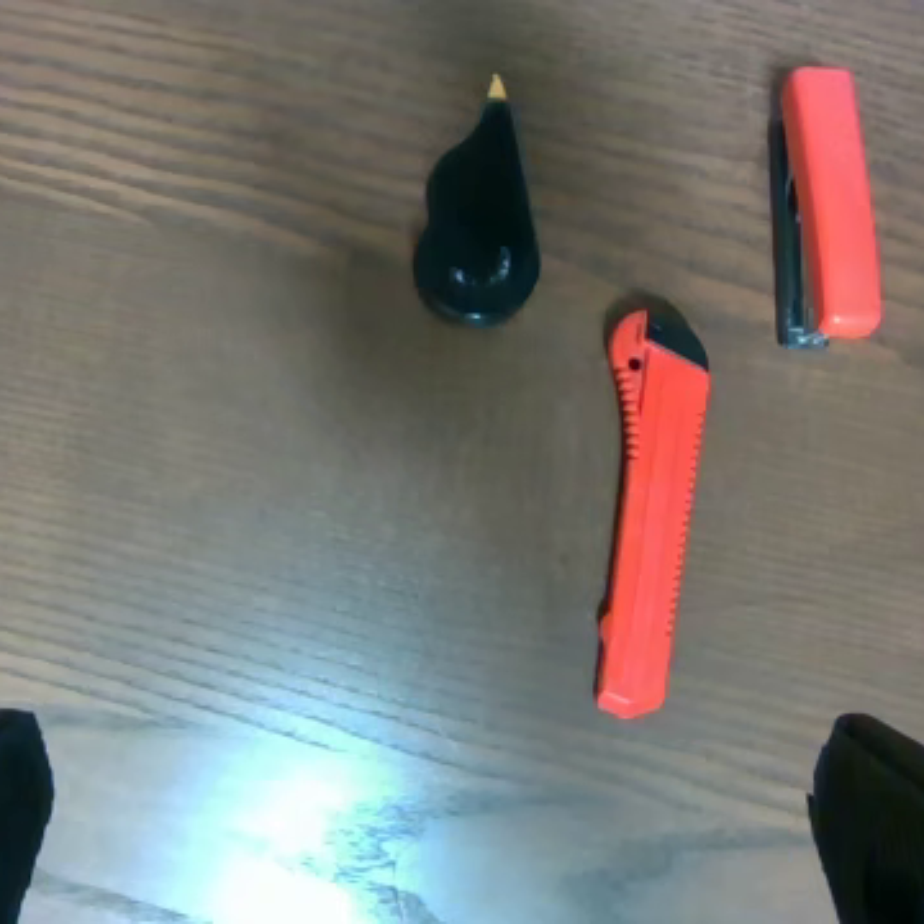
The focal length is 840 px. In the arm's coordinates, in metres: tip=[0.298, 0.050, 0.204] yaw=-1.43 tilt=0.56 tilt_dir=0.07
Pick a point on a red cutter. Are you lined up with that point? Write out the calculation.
Red cutter: at (655, 350)
Where the gripper would land: (394, 616)
Error right in the image: about 0.095 m
Error up in the image: about 0.099 m
Image right, in the arm's axes = (cos(yaw), sin(yaw)) = (cos(-1.43), sin(-1.43)) = (0.140, -0.990)
Image up, in the arm's axes = (-sin(yaw), cos(yaw)) = (0.990, 0.140)
Move = error right * image right + error up * image up = 0.095 * (0.140, -0.990) + 0.099 * (0.990, 0.140) = (0.111, -0.080) m
Target = tip + move = (0.298, 0.050) + (0.111, -0.080) = (0.409, -0.030) m
Distance to move = sqrt(0.111^2 + (-0.080)^2) = 0.137 m
Lined up (within 0.02 m)? 0.137 >= 0.02, so no
